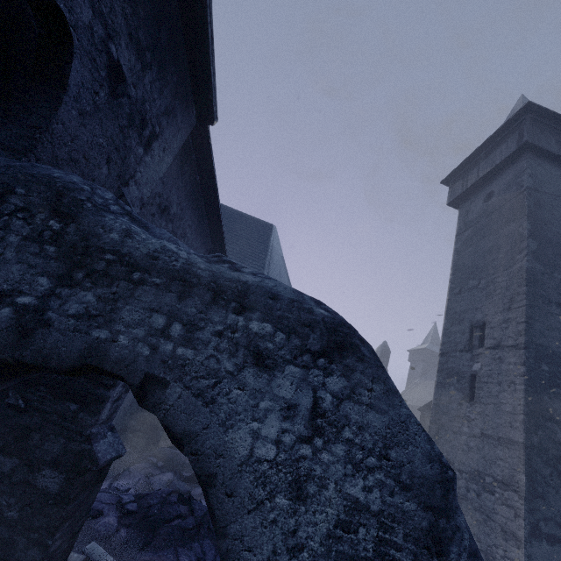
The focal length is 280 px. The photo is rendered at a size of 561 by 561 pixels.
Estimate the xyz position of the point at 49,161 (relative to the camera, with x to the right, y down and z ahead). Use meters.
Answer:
(-2.17, -1.11, 2.63)

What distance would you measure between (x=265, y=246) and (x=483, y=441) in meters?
11.7

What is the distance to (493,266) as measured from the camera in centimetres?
941

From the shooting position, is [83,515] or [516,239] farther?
[516,239]

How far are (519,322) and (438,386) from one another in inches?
136

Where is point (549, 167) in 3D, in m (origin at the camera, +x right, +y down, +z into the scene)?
(9.42, -3.95, 9.84)

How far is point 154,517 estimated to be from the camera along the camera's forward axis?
4992 millimetres

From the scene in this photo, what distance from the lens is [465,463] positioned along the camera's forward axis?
25.1 feet

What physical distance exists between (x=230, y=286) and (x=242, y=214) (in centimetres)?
1593

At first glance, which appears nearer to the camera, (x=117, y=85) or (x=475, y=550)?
(x=475, y=550)

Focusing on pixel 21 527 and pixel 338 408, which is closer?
pixel 338 408

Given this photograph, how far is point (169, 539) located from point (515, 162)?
14.8 meters

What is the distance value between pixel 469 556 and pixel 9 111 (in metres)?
4.63

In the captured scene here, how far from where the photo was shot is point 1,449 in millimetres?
2723

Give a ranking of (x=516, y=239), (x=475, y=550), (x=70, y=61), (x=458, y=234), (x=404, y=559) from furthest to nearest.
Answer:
(x=458, y=234) → (x=516, y=239) → (x=70, y=61) → (x=475, y=550) → (x=404, y=559)

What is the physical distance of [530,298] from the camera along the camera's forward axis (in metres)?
7.81

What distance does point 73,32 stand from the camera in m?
2.40

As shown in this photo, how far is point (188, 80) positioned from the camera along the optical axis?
436 centimetres

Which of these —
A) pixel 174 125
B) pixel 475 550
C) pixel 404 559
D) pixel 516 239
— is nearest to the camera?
pixel 404 559

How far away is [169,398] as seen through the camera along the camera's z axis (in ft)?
5.49

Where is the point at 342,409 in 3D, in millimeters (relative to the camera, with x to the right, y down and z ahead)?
(378, 790, 1715)

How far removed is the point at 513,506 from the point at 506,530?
0.53 meters

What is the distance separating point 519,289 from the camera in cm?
811
